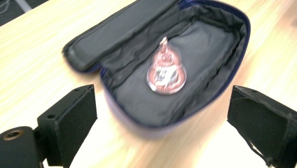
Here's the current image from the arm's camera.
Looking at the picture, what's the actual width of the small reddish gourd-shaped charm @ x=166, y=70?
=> 5.2 centimeters.
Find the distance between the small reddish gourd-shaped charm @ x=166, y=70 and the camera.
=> 21.8 centimeters.
